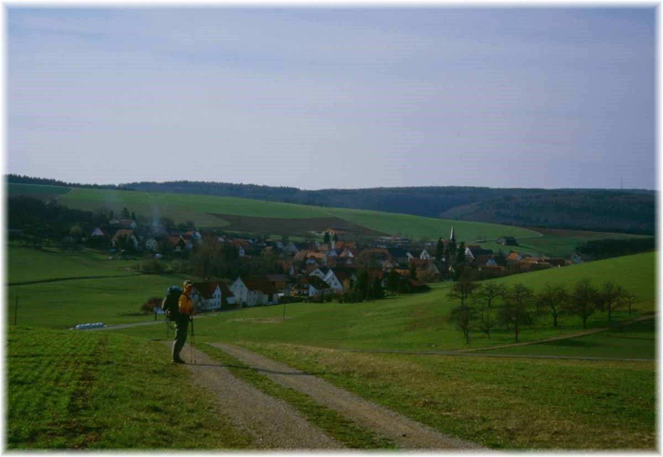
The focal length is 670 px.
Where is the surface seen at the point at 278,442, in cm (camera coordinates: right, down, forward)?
(-70, 280, 871)

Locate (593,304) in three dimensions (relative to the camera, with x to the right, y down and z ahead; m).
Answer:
(18.51, 5.37, 47.06)

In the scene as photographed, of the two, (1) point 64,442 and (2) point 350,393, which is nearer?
(1) point 64,442

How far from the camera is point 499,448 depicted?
8.95m

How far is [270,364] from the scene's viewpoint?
629 inches

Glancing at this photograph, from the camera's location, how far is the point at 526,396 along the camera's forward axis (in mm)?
12531

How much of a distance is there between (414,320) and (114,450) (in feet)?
153

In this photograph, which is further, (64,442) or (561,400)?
(561,400)

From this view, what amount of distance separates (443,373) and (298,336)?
34.1m

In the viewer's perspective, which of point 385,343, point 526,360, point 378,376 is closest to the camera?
point 378,376

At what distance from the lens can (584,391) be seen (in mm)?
13516

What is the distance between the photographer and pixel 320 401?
1135 centimetres

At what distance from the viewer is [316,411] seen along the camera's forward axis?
412 inches

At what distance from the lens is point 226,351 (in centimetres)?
1894

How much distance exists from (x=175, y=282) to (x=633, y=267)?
49621 mm

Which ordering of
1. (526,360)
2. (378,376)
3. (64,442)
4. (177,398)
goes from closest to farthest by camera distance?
(64,442), (177,398), (378,376), (526,360)

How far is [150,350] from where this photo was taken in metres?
17.7

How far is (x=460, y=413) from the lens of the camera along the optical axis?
10.8 metres

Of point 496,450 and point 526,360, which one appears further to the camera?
point 526,360

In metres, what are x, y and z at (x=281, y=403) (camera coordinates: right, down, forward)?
(-0.82, 2.87, 10.93)

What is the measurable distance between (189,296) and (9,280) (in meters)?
59.8

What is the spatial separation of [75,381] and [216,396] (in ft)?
7.83

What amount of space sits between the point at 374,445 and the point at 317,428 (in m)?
0.99
